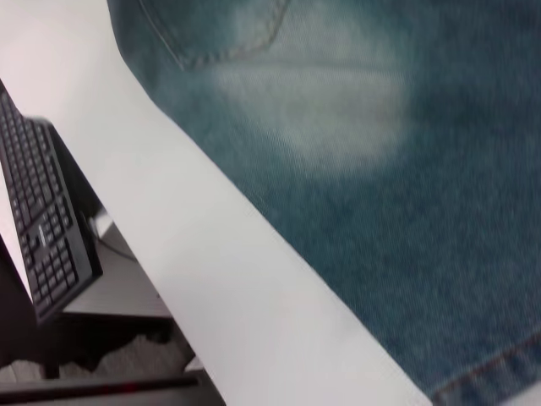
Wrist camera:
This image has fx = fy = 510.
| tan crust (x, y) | not visible |
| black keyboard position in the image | column 42, row 220 |
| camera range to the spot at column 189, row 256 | 13 inches |
